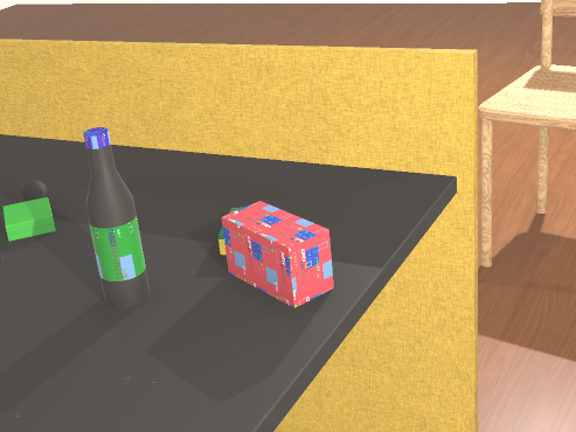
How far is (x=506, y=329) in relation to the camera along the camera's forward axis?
2.252m

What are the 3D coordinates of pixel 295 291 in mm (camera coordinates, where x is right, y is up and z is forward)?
(8, -92, 1109)

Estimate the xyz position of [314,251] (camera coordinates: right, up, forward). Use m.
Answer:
(0.033, -0.044, 1.112)

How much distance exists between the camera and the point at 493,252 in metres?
2.617

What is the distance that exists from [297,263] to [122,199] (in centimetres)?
22.9

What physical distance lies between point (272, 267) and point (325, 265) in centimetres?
6.6

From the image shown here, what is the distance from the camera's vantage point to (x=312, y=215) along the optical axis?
135.9 centimetres

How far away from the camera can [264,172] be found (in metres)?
1.533

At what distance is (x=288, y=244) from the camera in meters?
1.089

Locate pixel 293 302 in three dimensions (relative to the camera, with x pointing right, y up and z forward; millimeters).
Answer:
(7, -107, 1114)

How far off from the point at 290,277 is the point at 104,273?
0.239 m

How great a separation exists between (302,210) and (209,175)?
0.234 m

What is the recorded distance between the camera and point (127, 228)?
3.665ft

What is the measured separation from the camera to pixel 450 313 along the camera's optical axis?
5.333 feet

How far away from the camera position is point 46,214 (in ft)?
4.559

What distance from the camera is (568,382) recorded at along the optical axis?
2.040m
